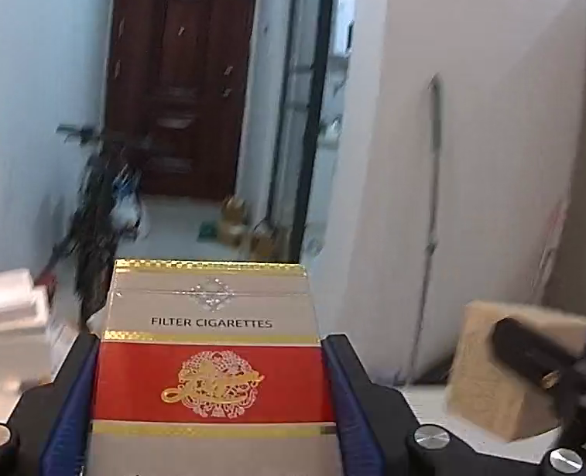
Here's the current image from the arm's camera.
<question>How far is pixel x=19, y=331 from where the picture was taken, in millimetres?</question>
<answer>1155mm.</answer>
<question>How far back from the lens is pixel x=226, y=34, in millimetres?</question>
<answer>3715mm.</answer>
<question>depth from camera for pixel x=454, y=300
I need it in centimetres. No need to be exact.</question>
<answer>171cm.</answer>
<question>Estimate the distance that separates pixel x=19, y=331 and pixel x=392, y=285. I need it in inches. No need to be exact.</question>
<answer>47in.</answer>
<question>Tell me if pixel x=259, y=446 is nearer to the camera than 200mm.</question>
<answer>Yep.</answer>
